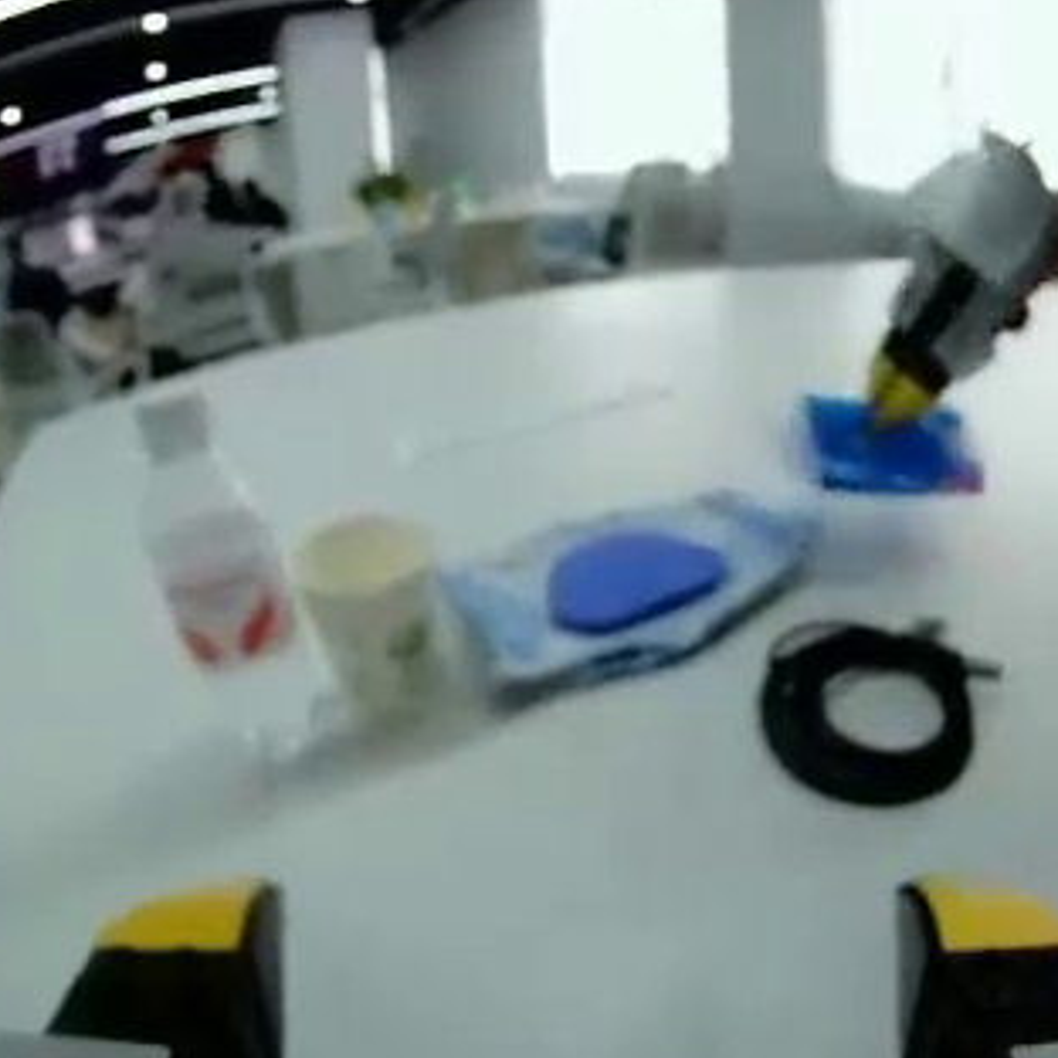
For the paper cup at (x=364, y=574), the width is 2.2 in.
